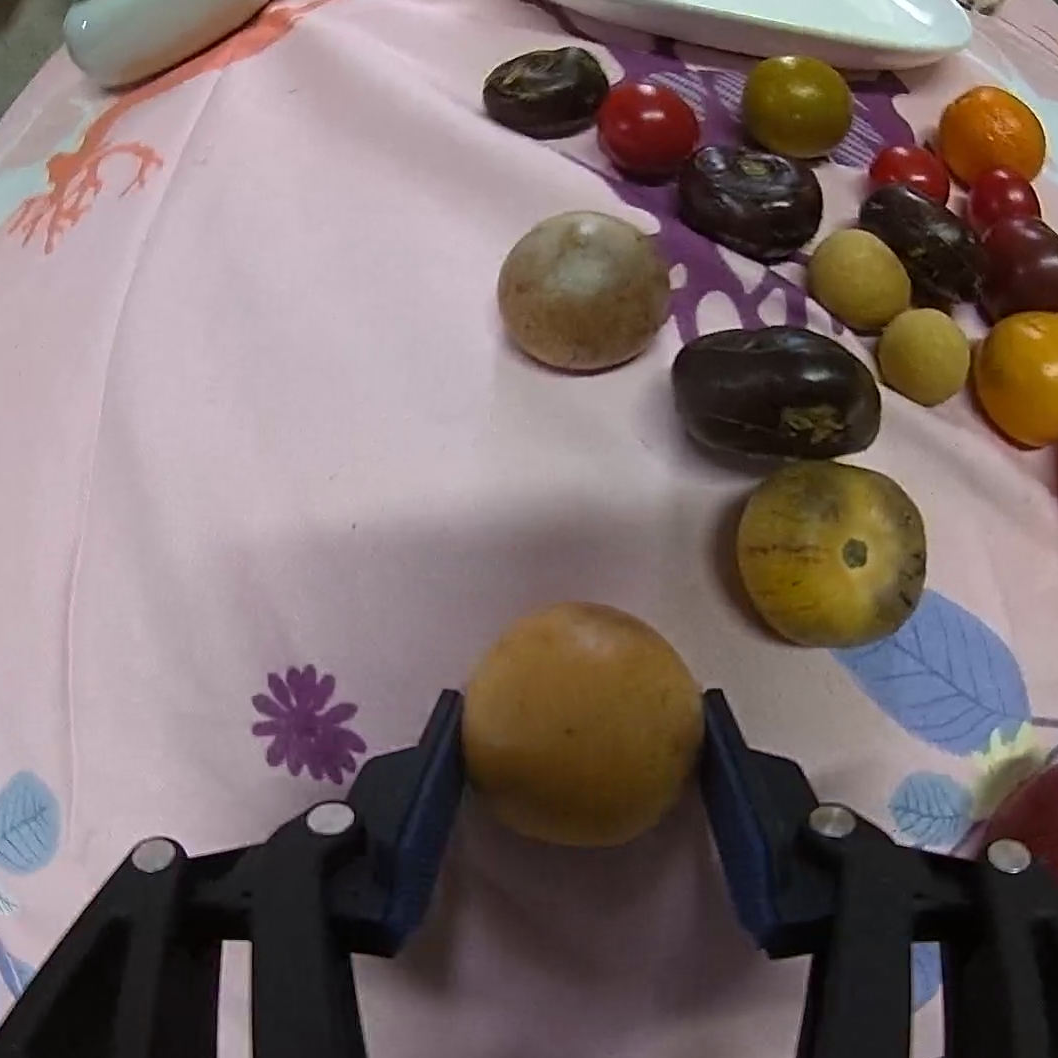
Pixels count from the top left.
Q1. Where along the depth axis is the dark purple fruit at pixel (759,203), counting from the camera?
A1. It's 14.1 cm away.

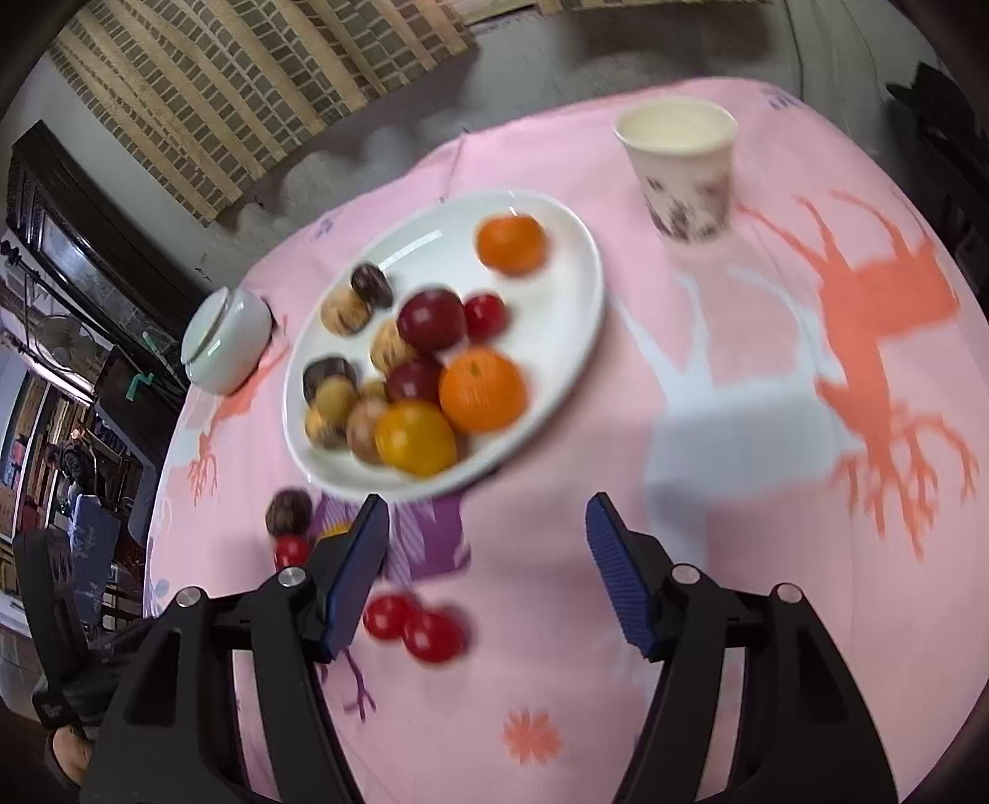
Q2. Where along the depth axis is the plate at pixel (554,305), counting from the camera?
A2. It's 22.9 cm away.

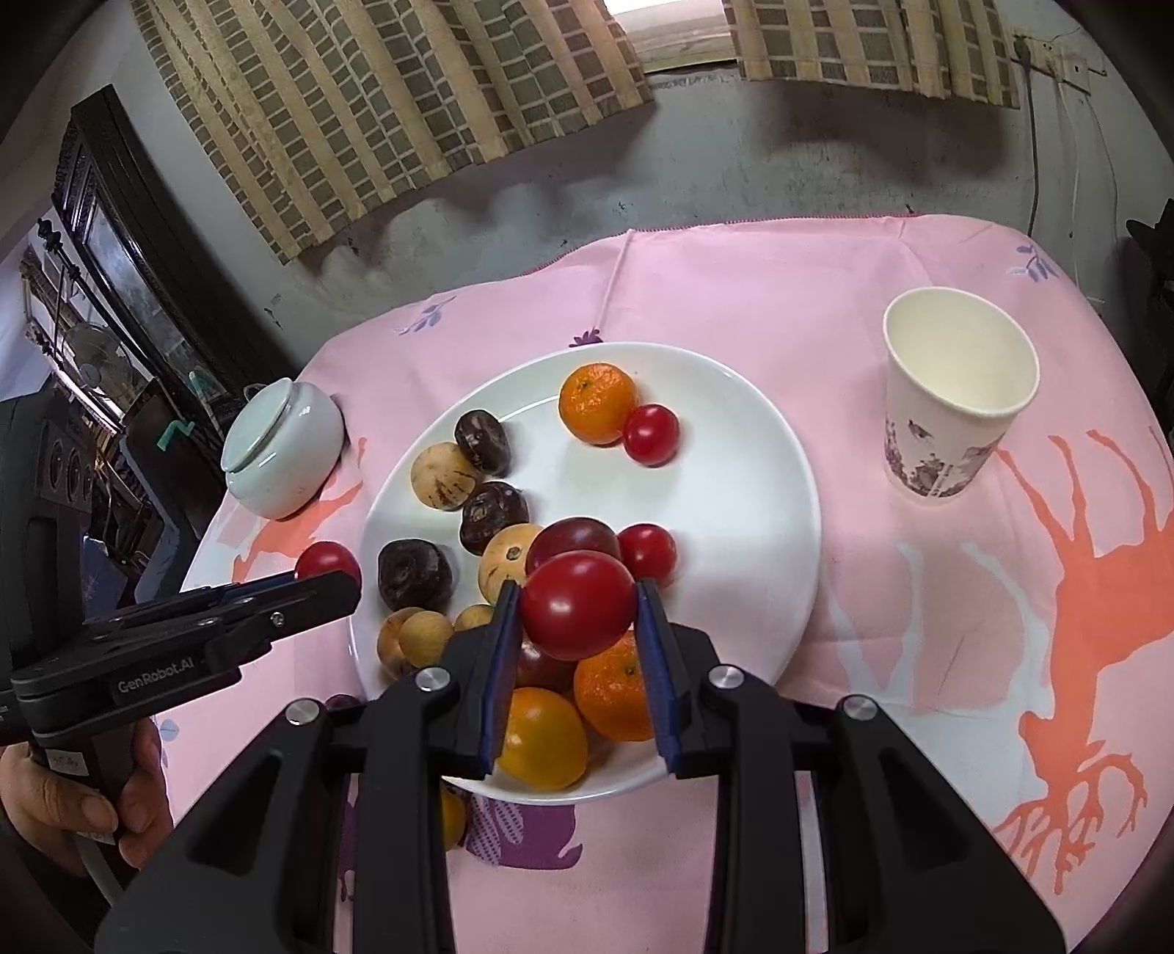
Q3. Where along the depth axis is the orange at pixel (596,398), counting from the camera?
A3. It's 24.3 cm away.

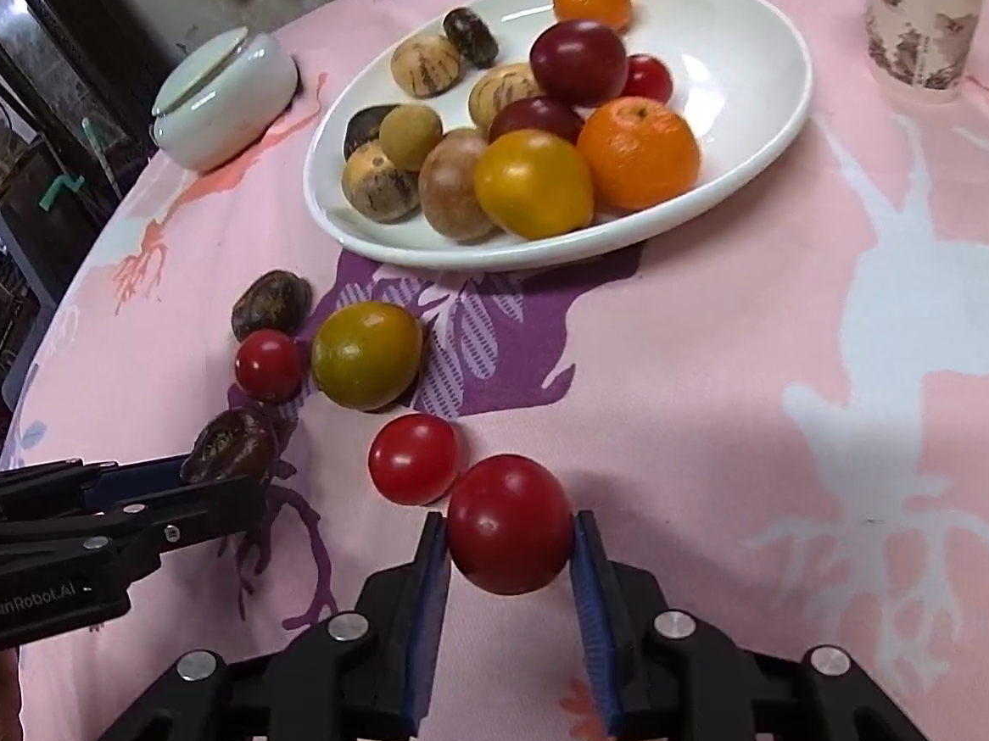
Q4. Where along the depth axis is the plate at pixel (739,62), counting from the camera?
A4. It's 20.1 cm away.

